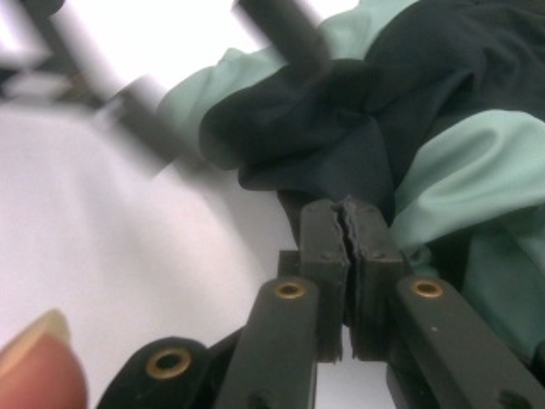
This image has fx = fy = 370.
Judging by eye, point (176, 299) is 8.1 inches from the camera.
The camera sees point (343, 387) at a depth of 6.7 inches.
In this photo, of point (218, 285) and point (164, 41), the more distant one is point (164, 41).
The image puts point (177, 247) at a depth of 8.7 inches.
